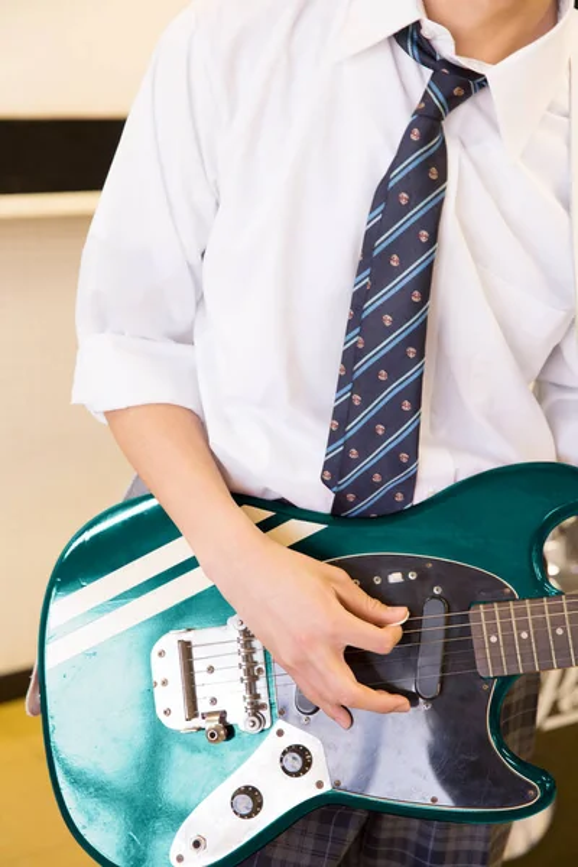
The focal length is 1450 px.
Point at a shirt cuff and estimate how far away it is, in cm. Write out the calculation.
Location: (135, 373)
Edge pixels: (75, 372), (197, 377)
Apparent size = √((197 - 75)² + (377 - 372)²) = 122 px
True size ≈ 9.8 cm
Depth = focal length × true size / apparent size = 1450 × 9.8 / 122 = 116.5 cm
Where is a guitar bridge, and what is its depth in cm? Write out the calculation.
Location: (211, 681)
Edge pixels: (151, 655), (269, 704)
Apparent size = √((269 - 151)² + (704 - 655)²) = 128 px
True size ≈ 10.5 cm
Depth = focal length × true size / apparent size = 1450 × 10.5 / 128 = 118.9 cm
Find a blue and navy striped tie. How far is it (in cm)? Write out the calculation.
Location: (392, 305)
Edge pixels: (357, 513), (431, 45)
Apparent size = √((431 - 357)² + (513 - 45)²) = 474 px
True size ≈ 36.8 cm
Depth = focal length × true size / apparent size = 1450 × 36.8 / 474 = 112.6 cm
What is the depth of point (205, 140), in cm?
111.5
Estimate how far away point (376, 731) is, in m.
1.180
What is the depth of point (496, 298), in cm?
115.7
